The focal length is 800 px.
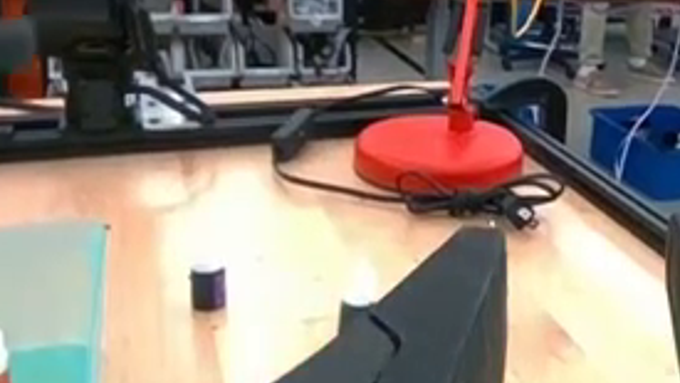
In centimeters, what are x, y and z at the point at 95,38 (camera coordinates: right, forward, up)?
(-19.4, 69.7, 12.7)

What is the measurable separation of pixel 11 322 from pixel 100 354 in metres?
0.05

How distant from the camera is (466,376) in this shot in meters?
0.07

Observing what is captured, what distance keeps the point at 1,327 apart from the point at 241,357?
0.12 metres

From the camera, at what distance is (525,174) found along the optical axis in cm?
65.8

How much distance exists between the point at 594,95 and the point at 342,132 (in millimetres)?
2844

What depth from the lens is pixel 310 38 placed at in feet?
7.69

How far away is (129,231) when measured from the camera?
23.17 inches

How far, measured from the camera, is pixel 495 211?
59.4 centimetres

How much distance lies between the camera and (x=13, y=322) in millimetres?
449

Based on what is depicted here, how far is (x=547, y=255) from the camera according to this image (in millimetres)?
538

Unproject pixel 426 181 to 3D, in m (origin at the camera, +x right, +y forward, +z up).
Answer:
(0.069, 0.627, 0.008)

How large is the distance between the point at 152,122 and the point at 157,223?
0.575 ft

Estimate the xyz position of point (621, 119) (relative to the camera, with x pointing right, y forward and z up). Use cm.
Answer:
(103.8, 281.4, 25.8)

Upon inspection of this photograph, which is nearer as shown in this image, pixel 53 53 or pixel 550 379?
pixel 550 379

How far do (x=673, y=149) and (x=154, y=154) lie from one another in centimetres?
222.3

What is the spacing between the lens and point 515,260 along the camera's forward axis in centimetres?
53.2

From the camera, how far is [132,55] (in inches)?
28.19

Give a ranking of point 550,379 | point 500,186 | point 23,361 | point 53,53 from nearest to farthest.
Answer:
1. point 550,379
2. point 23,361
3. point 500,186
4. point 53,53

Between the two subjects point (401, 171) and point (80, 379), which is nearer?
point (80, 379)

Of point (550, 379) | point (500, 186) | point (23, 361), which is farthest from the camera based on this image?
point (500, 186)

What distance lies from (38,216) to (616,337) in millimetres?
405

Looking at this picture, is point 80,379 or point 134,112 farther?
point 134,112
